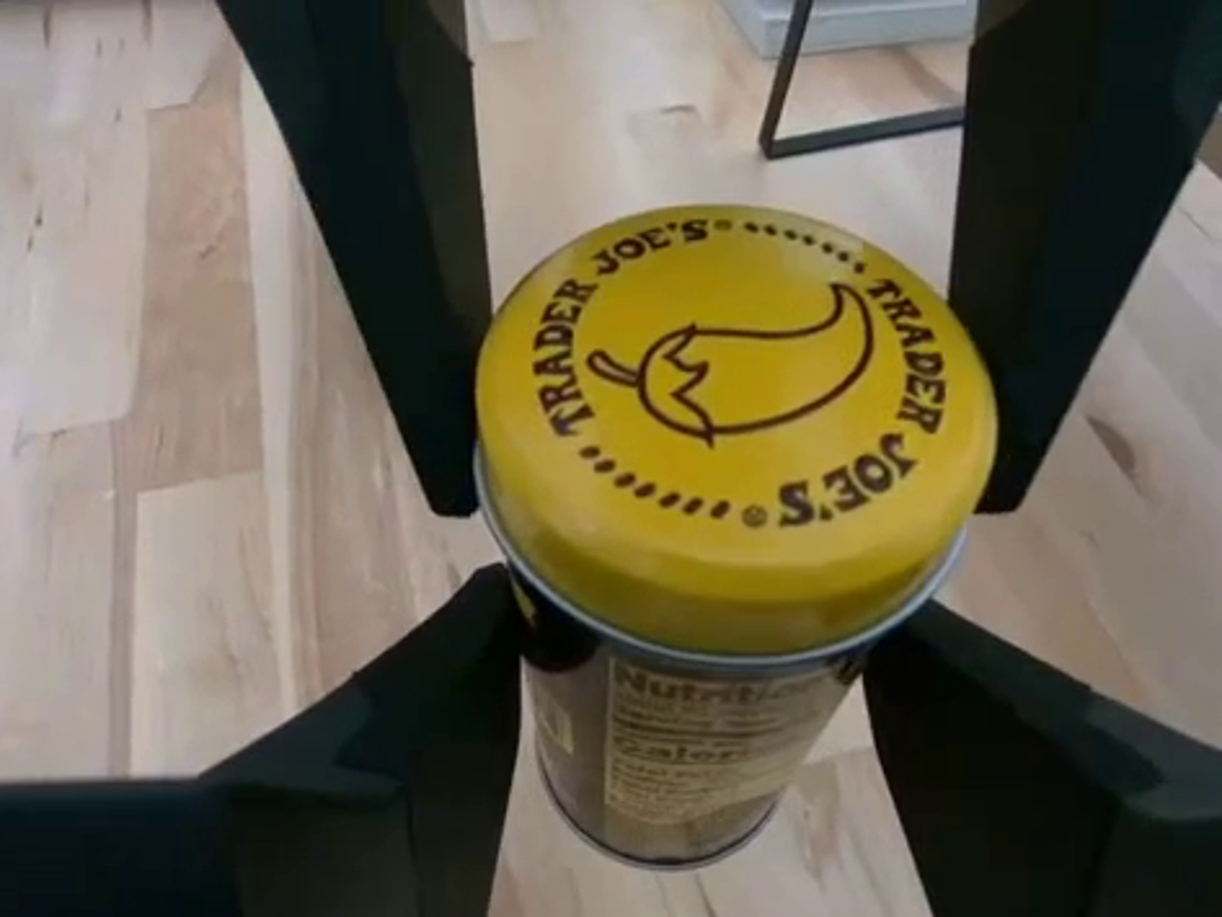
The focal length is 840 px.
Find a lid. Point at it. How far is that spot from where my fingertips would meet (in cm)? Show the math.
Where the fingertips would meet: pixel (700, 614), depth ≈ 10.9 cm
Lid: pixel (737, 399), depth ≈ 7.3 cm
Forward = object depth - fingertip depth = 7.3 - 10.9 = -3.6 cm
Right of the fingertips ≈ 0.0 cm
Down from the fingertips ≈ -2.5 cm
Total distance = sqrt(forward^2 + right^2 + down^2) = sqrt((-3.6)^2 + 0.0^2 + (-2.5)^2) = 4.4 cm
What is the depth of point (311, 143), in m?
0.074
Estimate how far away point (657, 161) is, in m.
0.407
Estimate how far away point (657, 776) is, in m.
0.100
